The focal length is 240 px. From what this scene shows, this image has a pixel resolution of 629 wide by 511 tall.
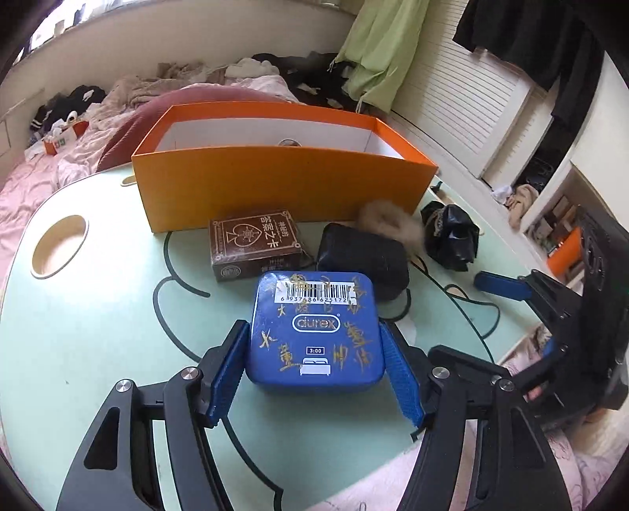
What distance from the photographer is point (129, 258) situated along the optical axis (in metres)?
0.14

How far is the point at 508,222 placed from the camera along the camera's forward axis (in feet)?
1.95

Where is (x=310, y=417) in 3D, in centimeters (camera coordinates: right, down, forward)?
(-0.1, 7.8, 10.5)

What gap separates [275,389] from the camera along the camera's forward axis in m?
0.10

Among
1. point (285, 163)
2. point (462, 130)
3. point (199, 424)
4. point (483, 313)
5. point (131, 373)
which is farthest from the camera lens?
point (462, 130)

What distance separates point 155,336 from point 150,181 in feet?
0.32

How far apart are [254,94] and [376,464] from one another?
435 mm

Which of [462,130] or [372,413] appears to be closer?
[372,413]

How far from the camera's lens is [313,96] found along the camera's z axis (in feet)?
3.21

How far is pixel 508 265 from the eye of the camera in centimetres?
23.5

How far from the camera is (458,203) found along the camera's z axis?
0.30 meters

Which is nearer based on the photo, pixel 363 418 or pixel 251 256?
pixel 363 418

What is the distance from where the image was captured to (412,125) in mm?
879

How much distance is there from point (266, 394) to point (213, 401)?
0.05 metres

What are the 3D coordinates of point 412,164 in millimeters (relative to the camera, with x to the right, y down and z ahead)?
(83, -82, 176)

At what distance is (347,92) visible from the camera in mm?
936

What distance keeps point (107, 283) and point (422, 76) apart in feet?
3.90

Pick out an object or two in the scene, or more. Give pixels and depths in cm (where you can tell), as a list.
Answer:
- brown card box (256, 244): 14.5 cm
- orange box (283, 184): 16.0 cm
- green worktop (98, 314)
- blue tin (316, 332): 10.9 cm
